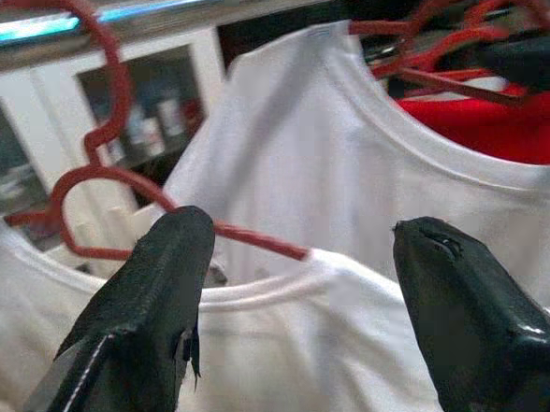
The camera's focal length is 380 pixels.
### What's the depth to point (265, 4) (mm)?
182 millimeters or so.

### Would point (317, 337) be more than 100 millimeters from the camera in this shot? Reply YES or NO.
YES

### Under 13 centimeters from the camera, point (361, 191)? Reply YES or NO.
NO

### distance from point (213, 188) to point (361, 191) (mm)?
Looks like 129 millimeters.

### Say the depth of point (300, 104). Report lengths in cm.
I'd estimate 28.7 centimeters.

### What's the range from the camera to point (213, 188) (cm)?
Its depth is about 33.8 centimeters.

